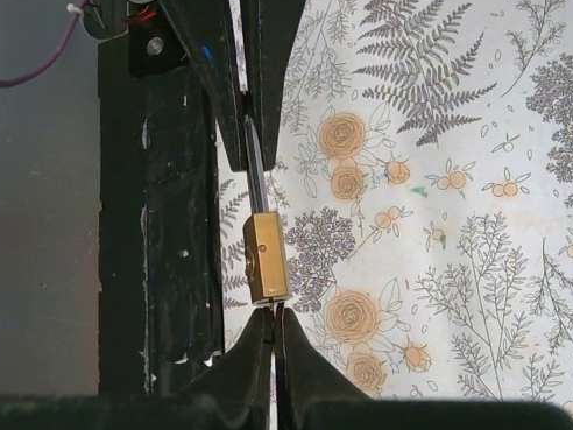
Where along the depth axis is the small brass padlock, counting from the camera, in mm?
135
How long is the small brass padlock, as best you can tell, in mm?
27
